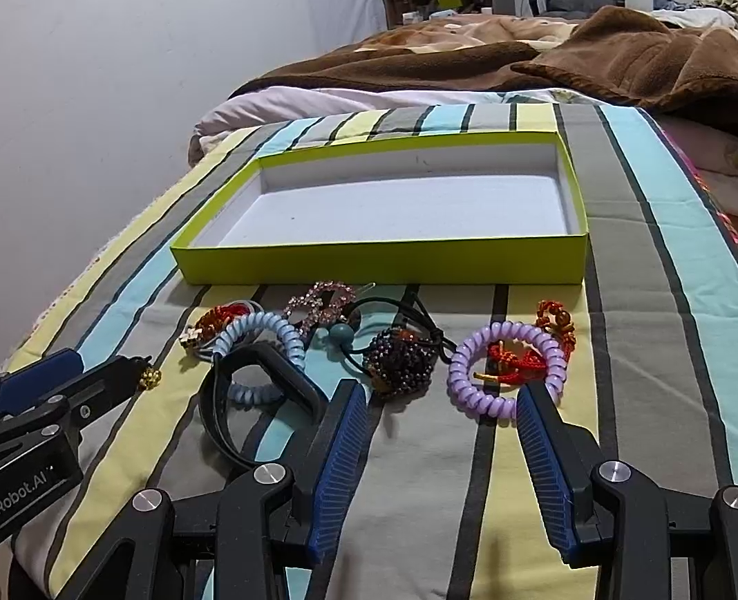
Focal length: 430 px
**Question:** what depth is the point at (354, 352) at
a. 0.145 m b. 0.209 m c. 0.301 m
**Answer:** b

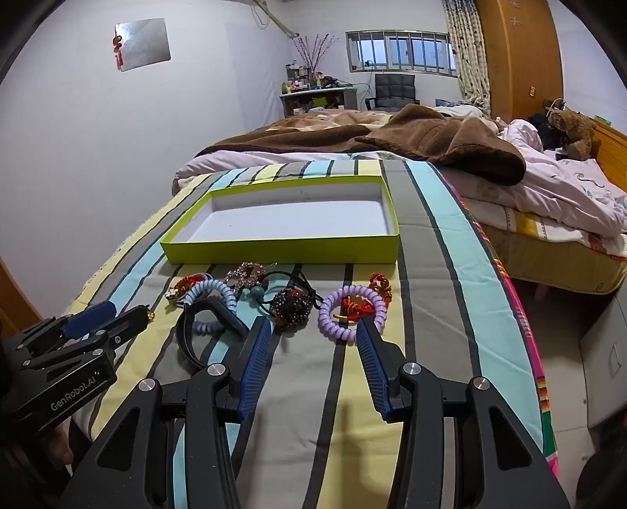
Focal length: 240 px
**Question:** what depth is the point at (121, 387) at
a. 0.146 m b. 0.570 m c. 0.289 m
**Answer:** a

